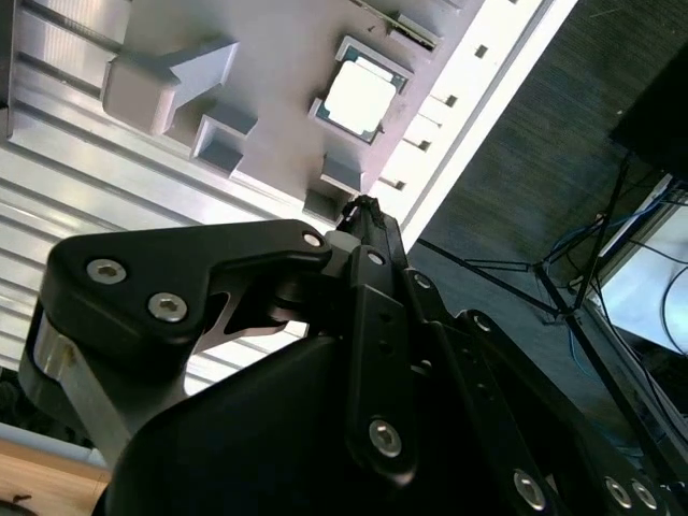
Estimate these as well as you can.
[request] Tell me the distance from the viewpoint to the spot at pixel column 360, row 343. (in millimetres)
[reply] 84 millimetres, roughly.
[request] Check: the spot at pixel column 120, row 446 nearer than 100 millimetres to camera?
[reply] Yep
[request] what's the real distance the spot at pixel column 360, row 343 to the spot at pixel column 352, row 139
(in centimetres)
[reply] 26.9 centimetres or so.
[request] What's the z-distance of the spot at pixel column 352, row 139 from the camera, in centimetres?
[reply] 33.0 centimetres.
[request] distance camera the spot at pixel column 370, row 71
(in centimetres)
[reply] That's 30.3 centimetres.
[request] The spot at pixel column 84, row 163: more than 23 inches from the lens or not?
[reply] Nope
